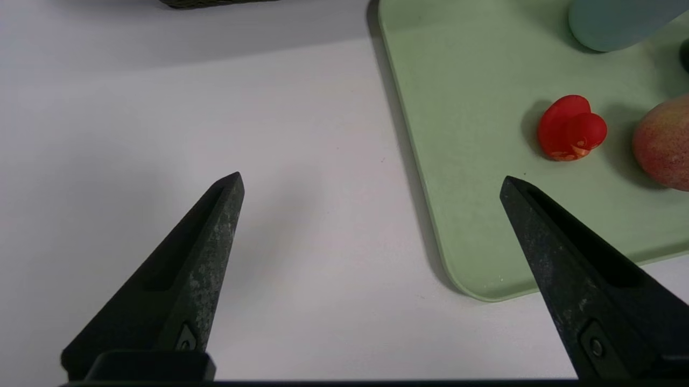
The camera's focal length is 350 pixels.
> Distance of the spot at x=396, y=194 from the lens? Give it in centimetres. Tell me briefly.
From where the picture was taken, the spot at x=396, y=194 is about 26.3 cm away.
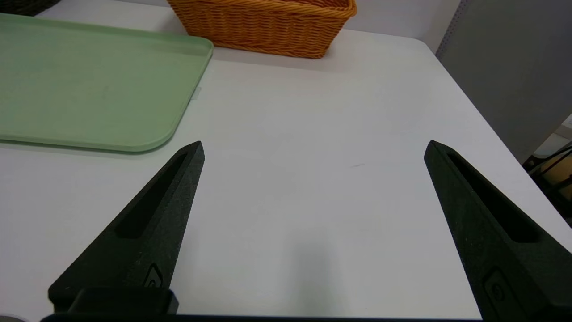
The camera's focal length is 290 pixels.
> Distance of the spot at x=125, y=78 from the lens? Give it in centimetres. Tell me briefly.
From where the picture was taken, the spot at x=125, y=78 is about 36.7 cm away.
